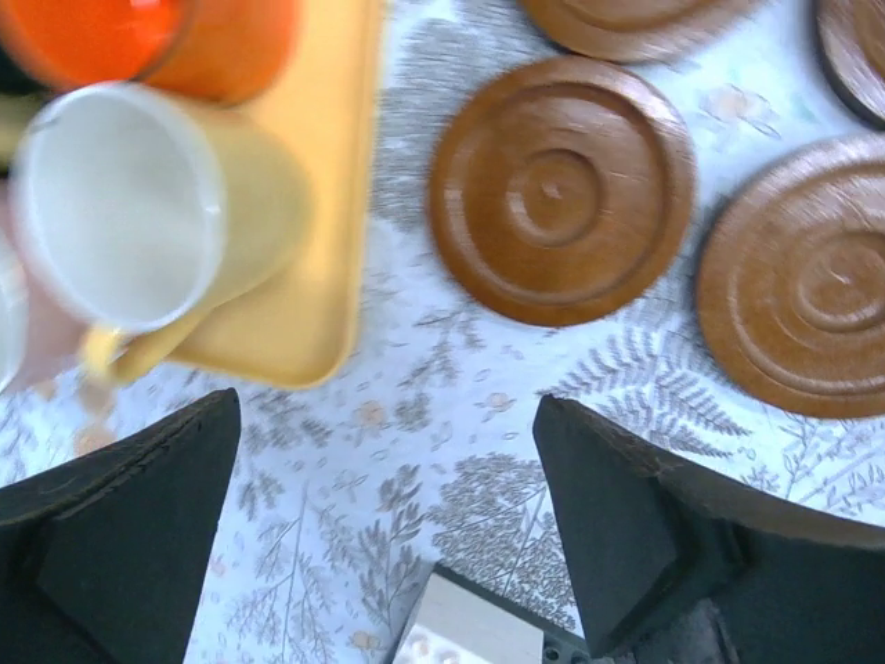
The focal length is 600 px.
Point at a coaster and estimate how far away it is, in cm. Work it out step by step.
Position in the image: (563, 173)
Endpoints: (465, 287), (659, 93)
Span in the image = √((659 − 465)² + (287 − 93)²) = 274 px
Physical span ≈ 10.8 cm
Distance from the camera = focal length × physical span ÷ span in the image = 600 × 10.8 ÷ 274 = 23.6 cm
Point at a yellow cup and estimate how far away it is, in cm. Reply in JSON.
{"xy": [159, 190], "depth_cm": 26.1}
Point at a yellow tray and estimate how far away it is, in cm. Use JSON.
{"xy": [278, 338], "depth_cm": 30.8}
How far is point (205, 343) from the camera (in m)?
0.321
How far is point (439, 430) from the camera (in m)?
0.301
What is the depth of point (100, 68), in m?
0.219
